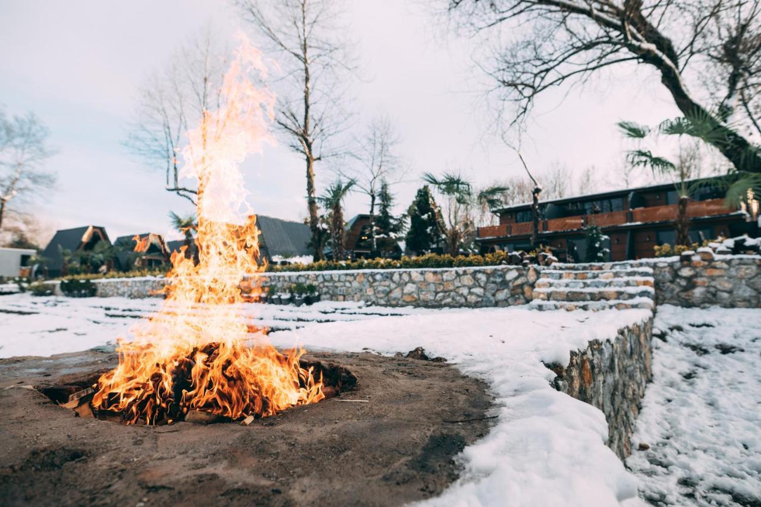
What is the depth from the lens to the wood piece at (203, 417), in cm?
248.8
